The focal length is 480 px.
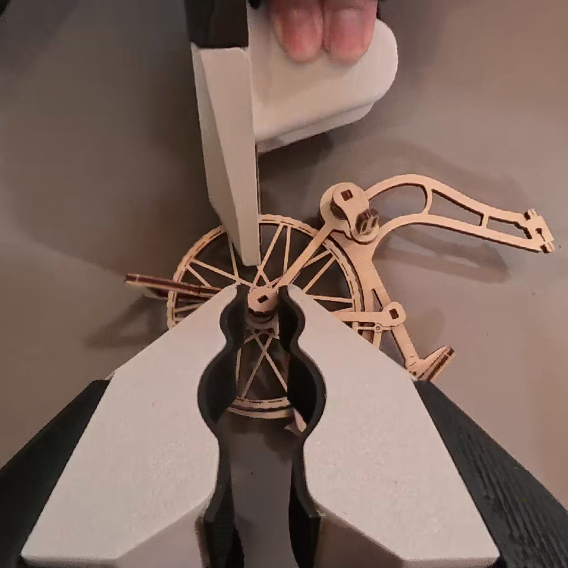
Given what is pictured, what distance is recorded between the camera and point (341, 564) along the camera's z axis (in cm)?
6.7

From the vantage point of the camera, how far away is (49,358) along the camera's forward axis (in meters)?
0.173

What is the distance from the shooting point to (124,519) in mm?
65

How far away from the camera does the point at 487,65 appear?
0.202 metres

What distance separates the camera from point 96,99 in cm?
20.7

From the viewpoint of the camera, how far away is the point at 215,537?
0.227ft

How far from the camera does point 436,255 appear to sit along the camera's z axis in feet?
0.589

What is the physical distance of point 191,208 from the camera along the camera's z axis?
0.622ft
